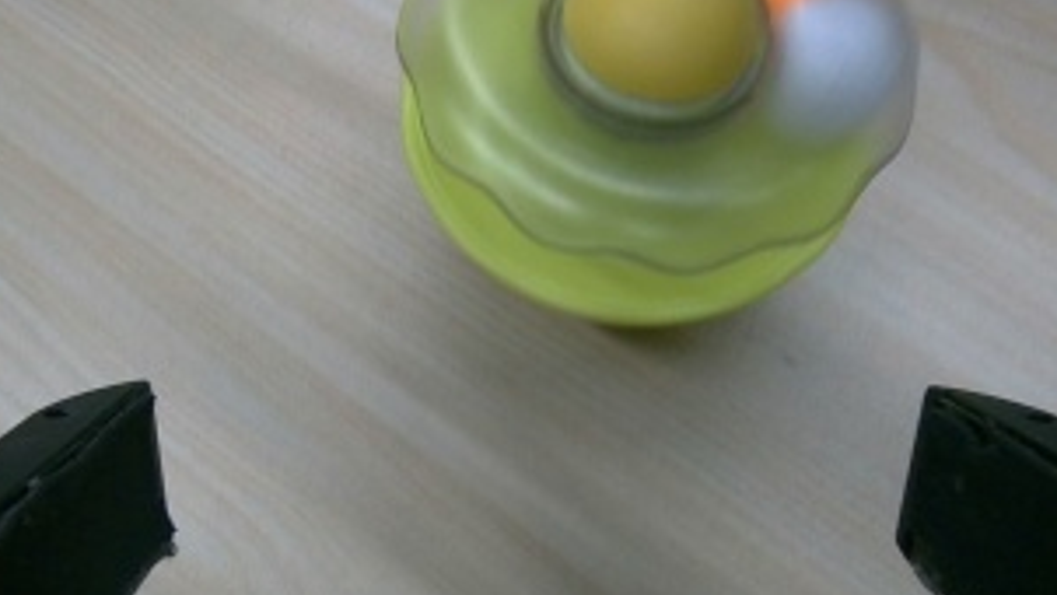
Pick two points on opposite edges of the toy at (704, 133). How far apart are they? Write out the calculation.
Real size ≈ 8.4 cm
Endpoints: (404, 133), (904, 133)
Size in the image = 904 - 404 = 500 px
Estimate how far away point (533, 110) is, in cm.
11.8
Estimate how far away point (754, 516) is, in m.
0.16
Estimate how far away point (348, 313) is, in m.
0.18
